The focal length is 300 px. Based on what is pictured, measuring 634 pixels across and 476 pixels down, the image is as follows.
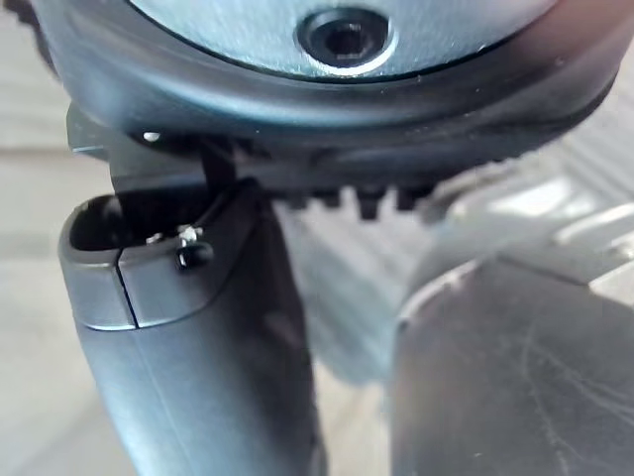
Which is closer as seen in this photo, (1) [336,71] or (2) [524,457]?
(1) [336,71]

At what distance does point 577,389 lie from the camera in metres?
0.124

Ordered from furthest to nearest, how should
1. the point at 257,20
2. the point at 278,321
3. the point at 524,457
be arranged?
1. the point at 524,457
2. the point at 278,321
3. the point at 257,20

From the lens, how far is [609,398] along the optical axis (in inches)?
4.54

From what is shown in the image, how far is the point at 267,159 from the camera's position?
0.066 m

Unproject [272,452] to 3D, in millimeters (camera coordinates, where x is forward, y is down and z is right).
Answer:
(66, 46, -11)

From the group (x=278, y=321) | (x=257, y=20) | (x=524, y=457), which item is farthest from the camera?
(x=524, y=457)

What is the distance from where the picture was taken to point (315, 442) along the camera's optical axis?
0.079 metres

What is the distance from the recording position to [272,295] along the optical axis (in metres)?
0.067

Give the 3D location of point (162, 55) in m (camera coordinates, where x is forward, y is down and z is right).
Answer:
(0.045, -0.028, -0.024)

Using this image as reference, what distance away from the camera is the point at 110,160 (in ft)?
0.187

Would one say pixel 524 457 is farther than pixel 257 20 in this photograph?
Yes

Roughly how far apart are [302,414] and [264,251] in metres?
0.042

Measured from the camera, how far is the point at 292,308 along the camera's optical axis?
0.074 meters

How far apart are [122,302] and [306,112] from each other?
0.151 ft

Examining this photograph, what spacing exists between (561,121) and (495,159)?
1.3 cm

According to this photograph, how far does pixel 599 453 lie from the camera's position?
4.12 inches

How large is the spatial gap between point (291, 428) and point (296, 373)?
0.040ft

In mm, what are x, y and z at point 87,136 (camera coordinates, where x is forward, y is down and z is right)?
(59, -21, -47)

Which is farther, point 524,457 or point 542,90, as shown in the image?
point 524,457

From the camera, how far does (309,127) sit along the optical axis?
5.7 cm

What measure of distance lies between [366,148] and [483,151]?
0.026m

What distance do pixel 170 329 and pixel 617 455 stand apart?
152mm
